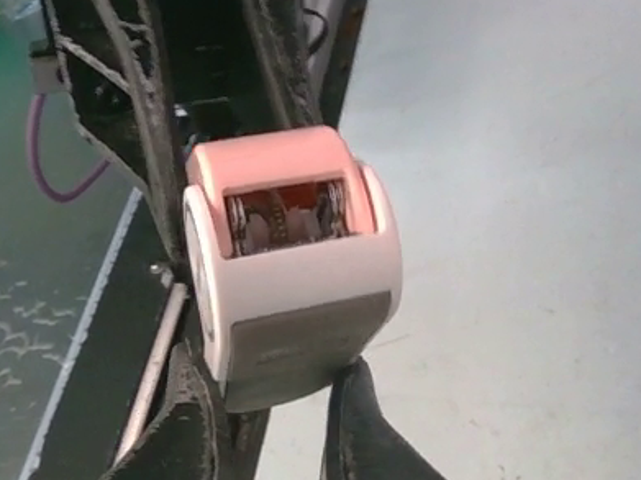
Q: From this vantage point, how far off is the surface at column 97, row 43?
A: 175mm
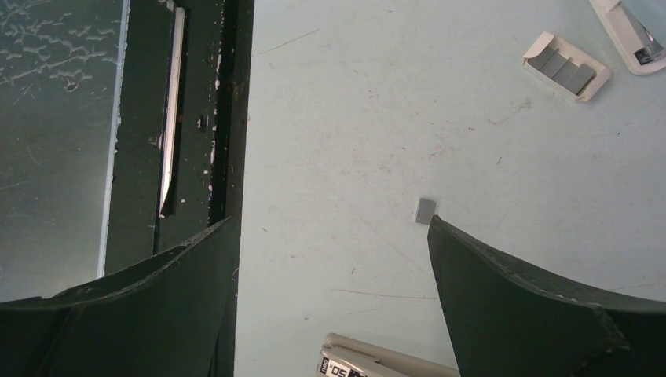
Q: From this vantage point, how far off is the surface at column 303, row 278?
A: 322mm
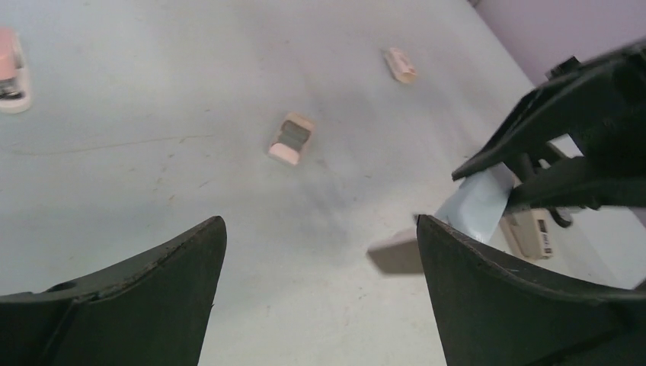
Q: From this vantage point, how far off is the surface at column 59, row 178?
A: 238mm
